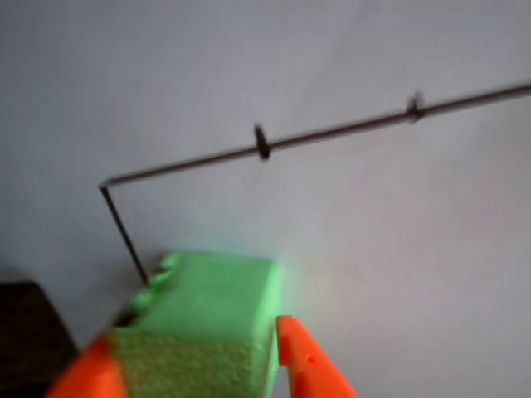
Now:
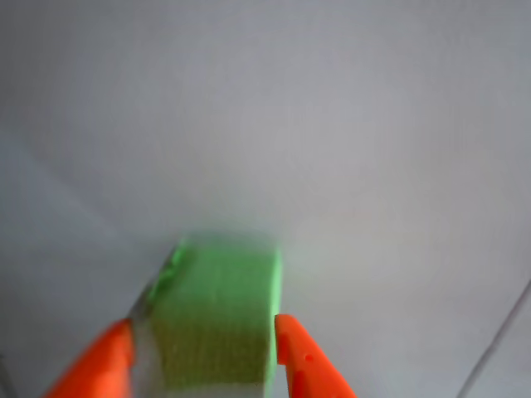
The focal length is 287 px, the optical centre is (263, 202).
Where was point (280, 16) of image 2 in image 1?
out of view
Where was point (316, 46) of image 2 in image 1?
out of view
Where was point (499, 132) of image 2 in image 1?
out of view
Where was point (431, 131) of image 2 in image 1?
out of view
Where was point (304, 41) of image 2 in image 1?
out of view
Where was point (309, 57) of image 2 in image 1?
out of view
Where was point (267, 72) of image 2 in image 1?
out of view
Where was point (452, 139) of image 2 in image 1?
out of view
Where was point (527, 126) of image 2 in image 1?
out of view
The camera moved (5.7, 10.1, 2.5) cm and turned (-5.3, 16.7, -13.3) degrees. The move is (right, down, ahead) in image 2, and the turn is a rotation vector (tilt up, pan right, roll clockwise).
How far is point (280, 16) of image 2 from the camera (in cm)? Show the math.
In image 1: out of view, so can't triangulate
Depth: about 8.7 cm
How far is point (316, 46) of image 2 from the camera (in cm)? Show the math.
In image 1: out of view, so can't triangulate
Depth: about 8.9 cm
